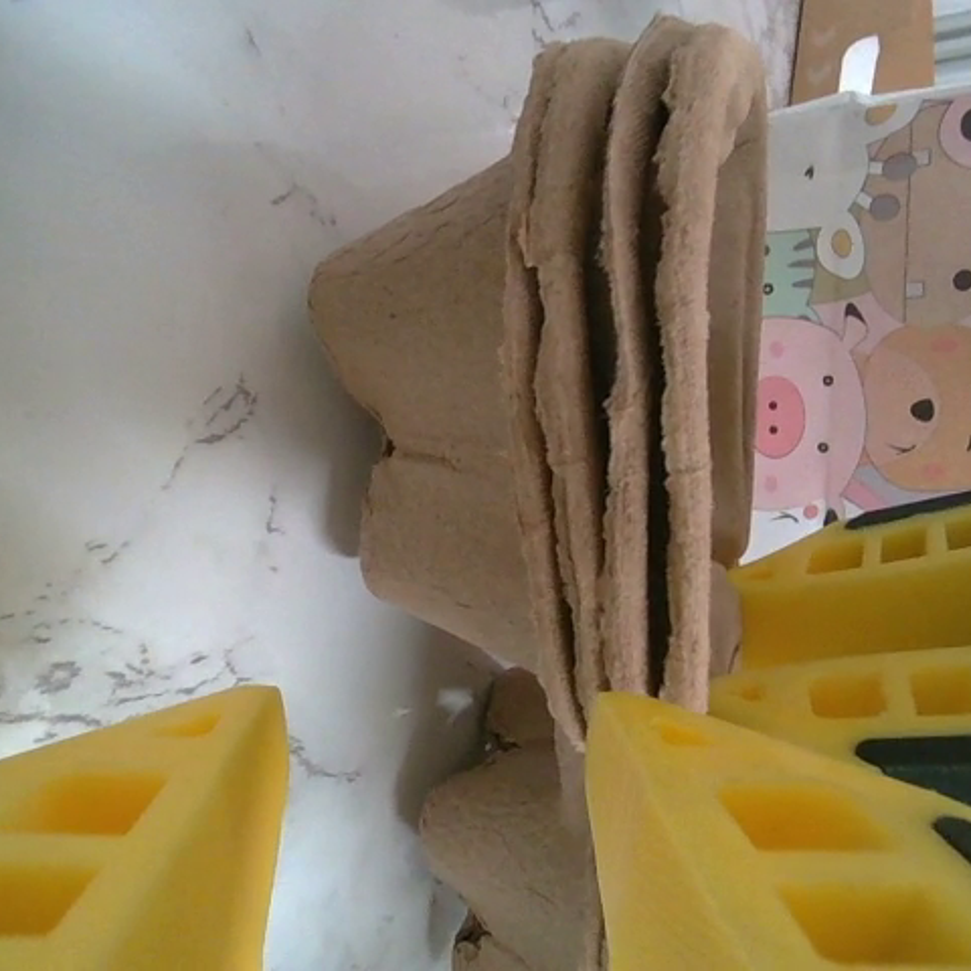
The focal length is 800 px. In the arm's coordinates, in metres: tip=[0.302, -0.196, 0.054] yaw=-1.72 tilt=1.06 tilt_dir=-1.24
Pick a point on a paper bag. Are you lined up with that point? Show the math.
Paper bag: pixel (921, 365)
Spot straight below the gripper: (191, 661)
Error right in the image ≈ 0.213 m
Error up in the image ≈ 0.052 m
Image right, in the arm's axes = (cos(yaw), sin(yaw)) = (cos(-1.72), sin(-1.72)) = (-0.149, -0.989)
Image up, in the arm's axes = (-sin(yaw), cos(yaw)) = (0.989, -0.149)
Move = error right * image right + error up * image up = 0.213 * (-0.149, -0.989) + 0.052 * (0.989, -0.149) = (0.020, -0.218) m
Goal = tip + move = (0.302, -0.196) + (0.020, -0.218) = (0.322, -0.414) m
Length of the move = sqrt(0.020^2 + (-0.218)^2) = 0.219 m
Lined up (within 0.02 m)? 0.219 >= 0.02, so no
